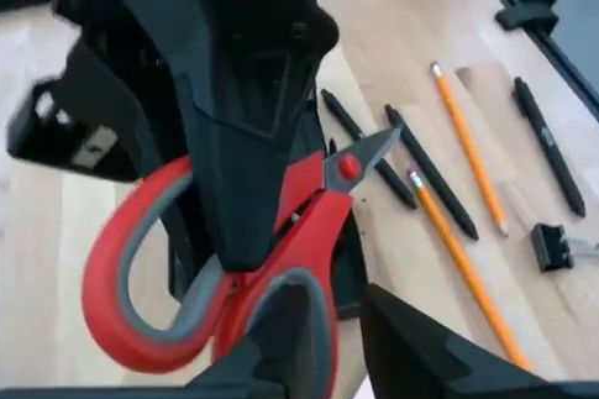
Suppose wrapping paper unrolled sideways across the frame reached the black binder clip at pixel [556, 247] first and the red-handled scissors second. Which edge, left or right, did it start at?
right
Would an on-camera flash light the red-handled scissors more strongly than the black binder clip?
yes
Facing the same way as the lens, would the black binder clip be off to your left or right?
right
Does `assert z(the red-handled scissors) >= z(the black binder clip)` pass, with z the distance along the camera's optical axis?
no
